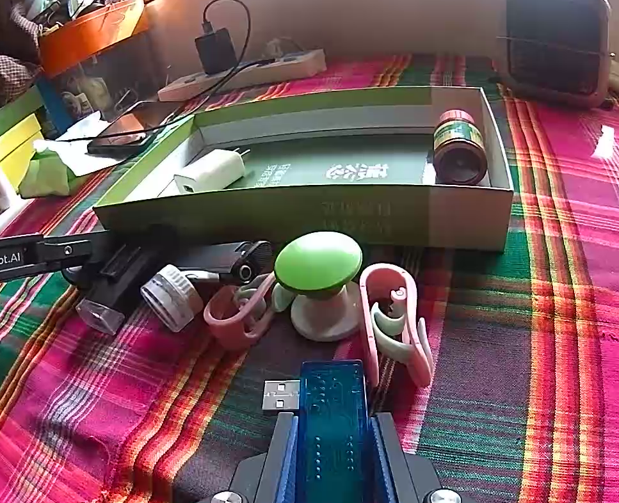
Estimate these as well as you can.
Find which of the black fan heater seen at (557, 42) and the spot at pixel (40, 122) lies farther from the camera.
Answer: The spot at pixel (40, 122) is further.
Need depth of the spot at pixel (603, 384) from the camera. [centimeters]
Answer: Depth: 11.2 cm.
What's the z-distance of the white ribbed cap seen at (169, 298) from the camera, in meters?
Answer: The depth is 0.167 m.
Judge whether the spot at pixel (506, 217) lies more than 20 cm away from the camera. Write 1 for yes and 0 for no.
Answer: 0
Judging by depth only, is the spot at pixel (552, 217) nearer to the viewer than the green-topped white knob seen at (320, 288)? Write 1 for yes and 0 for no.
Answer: 0
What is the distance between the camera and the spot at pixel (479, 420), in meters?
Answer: Depth: 0.116 m.
